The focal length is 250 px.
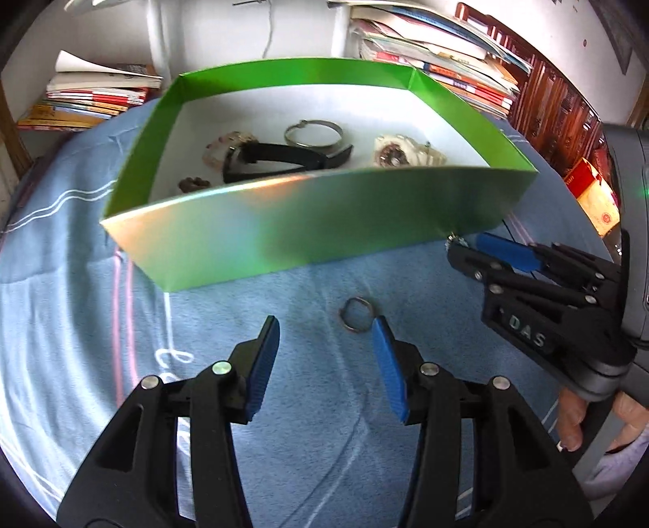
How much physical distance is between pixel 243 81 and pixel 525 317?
0.29 meters

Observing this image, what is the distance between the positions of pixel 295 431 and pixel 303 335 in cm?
5.5

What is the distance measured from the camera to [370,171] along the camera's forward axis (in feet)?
0.32

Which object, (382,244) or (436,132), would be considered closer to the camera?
(382,244)

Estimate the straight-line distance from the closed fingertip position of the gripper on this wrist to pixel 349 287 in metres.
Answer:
0.03

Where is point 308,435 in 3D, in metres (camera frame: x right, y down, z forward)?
(-0.008, 0.091, 0.106)

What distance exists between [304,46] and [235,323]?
562 millimetres

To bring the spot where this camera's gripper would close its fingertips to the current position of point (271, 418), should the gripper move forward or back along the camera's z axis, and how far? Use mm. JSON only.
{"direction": "back", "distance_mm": 22}

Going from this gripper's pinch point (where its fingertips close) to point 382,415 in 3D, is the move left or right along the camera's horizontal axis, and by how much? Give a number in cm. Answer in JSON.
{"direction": "right", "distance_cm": 3.2}

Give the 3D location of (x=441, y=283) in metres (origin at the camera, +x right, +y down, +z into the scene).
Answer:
(0.082, 0.017, 0.160)

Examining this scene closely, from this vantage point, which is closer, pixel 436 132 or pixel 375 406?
pixel 375 406

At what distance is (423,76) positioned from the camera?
22.1 cm

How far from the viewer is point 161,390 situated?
6.0cm

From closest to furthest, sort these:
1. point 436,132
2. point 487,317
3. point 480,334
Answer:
1. point 487,317
2. point 480,334
3. point 436,132

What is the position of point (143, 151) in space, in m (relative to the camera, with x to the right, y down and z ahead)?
(-0.111, -0.066, 0.113)

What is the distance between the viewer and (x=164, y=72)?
29.3 cm

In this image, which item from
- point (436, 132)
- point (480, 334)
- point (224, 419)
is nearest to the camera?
point (224, 419)

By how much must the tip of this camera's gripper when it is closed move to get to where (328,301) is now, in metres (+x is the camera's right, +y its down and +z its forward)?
(0.003, -0.009, 0.016)

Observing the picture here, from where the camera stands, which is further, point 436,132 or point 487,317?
point 436,132

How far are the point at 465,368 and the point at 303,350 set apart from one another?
10.3 centimetres

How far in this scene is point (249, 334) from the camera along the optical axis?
131 millimetres

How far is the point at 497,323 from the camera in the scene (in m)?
0.09

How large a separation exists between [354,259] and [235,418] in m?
0.12

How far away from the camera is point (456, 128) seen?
20.8 centimetres

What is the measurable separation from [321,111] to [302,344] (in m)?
0.25

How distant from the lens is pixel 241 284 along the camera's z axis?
14.6 centimetres

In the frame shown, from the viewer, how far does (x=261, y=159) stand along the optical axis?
0.19 meters
